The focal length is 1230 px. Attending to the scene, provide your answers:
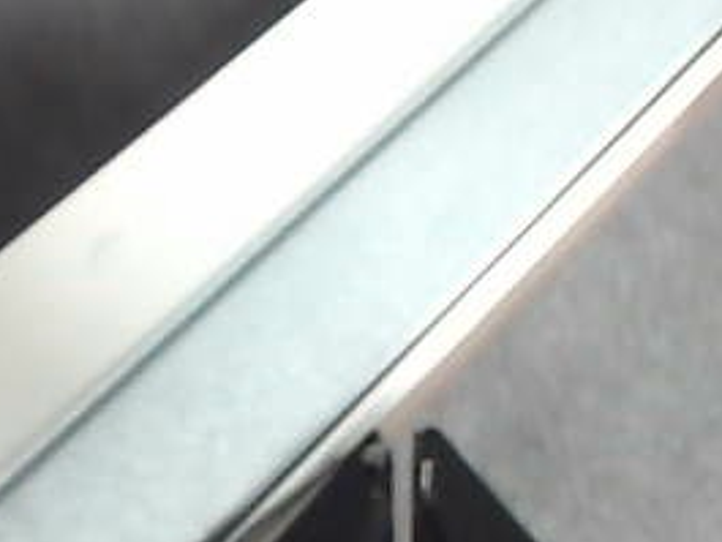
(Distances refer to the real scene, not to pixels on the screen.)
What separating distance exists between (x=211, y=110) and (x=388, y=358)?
0.033 m

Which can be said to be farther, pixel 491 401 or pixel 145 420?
pixel 491 401

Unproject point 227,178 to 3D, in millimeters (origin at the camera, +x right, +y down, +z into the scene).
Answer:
(-13, -9, 123)

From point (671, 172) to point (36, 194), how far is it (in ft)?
0.393

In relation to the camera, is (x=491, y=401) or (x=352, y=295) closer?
(x=352, y=295)

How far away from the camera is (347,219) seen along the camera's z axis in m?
0.119

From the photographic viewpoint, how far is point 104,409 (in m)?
0.113

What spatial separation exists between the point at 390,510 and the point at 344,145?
0.038 m

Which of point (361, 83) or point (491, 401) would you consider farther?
point (491, 401)

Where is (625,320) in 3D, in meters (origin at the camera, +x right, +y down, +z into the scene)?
(0.049, 0.009, 0.231)

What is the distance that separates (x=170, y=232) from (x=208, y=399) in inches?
0.70

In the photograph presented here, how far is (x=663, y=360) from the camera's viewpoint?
0.230 m

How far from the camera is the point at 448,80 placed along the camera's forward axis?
125 mm

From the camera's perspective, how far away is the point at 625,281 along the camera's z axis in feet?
0.763

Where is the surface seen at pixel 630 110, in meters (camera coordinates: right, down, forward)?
(0.027, -0.016, 0.123)

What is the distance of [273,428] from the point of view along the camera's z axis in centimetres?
11.1

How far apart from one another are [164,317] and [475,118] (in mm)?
36

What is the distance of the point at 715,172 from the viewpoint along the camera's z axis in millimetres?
242

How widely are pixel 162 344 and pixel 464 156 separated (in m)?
0.034

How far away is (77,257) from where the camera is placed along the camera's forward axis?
0.395 feet

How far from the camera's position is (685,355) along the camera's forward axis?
0.760ft
